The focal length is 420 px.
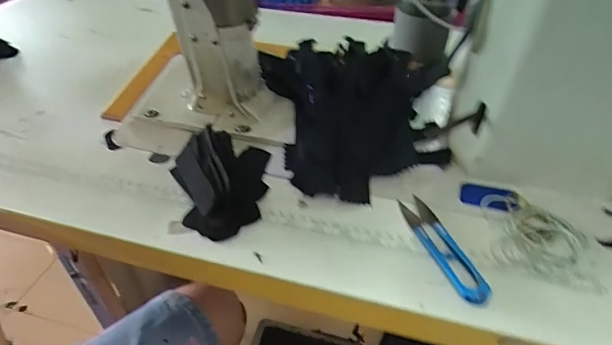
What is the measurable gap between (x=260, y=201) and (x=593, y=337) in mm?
279

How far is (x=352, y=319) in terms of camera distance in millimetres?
339

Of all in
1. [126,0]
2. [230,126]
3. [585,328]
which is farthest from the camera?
[126,0]

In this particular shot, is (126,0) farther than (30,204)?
Yes

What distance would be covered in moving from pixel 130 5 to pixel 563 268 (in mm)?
715

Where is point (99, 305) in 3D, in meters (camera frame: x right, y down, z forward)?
(-0.367, 0.235, 0.744)

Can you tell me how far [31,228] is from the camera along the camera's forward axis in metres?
0.396

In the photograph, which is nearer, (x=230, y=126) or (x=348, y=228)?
(x=348, y=228)

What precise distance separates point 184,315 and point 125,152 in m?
0.212

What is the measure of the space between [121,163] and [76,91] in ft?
1.310

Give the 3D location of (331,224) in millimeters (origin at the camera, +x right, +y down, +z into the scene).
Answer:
(23, 47, 382)

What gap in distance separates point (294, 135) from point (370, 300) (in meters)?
0.199

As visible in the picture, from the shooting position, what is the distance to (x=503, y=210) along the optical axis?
1.282 feet

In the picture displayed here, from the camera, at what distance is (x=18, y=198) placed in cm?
39.0

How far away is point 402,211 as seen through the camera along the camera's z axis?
0.390 metres

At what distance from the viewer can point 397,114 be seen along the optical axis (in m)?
0.446

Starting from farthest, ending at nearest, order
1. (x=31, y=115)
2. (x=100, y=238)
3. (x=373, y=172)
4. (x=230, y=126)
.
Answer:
(x=31, y=115), (x=230, y=126), (x=373, y=172), (x=100, y=238)

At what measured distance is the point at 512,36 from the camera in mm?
313

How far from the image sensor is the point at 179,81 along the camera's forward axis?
0.490 metres

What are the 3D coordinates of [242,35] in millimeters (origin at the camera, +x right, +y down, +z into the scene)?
(-57, -123, 379)

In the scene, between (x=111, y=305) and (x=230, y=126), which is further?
(x=111, y=305)

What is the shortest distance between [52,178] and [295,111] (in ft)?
0.833

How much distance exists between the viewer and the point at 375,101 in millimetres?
444
